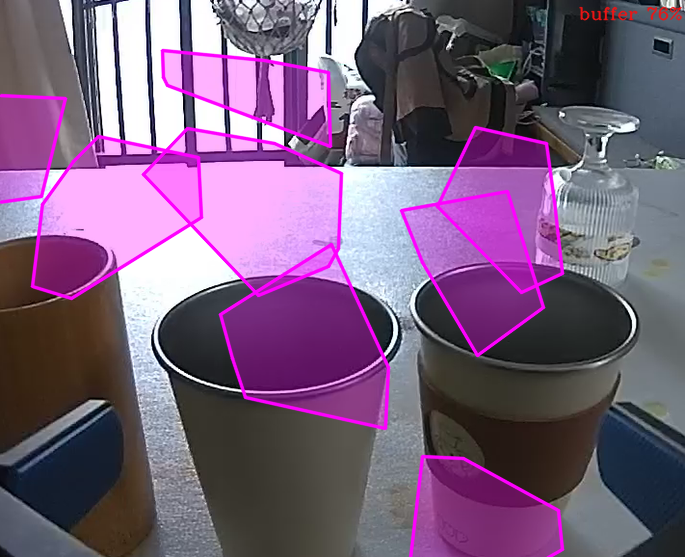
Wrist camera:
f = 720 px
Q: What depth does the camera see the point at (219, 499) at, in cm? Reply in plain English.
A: Seen from the camera, the point at (219, 499) lies at a depth of 24 cm.
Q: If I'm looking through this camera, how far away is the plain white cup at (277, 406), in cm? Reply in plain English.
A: In camera coordinates, the plain white cup at (277, 406) has a depth of 21 cm.
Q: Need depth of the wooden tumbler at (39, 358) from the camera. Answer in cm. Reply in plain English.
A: The distance from the camera to the wooden tumbler at (39, 358) is 22 cm.
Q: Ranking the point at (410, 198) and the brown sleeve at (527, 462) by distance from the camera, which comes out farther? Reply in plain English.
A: Ranking the point at (410, 198) and the brown sleeve at (527, 462) by depth, the farther comes out as the point at (410, 198).
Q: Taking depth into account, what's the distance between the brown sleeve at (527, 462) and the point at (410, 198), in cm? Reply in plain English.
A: Measured in 3D, the distance from the brown sleeve at (527, 462) to the point at (410, 198) is 45 cm.
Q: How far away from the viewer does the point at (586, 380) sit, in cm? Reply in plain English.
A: The point at (586, 380) is at a depth of 22 cm.
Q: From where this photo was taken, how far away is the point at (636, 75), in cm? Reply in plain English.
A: The point at (636, 75) lies at roughly 175 cm from the camera.
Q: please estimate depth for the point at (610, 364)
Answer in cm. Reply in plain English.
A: The camera is separated from the point at (610, 364) by 22 cm.
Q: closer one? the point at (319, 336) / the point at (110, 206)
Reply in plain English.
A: Of the point at (319, 336) and the point at (110, 206), nearest the camera position is the point at (319, 336).
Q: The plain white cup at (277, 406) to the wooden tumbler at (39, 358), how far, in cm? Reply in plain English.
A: The estimated distance from the wooden tumbler at (39, 358) to the plain white cup at (277, 406) is 8 cm.
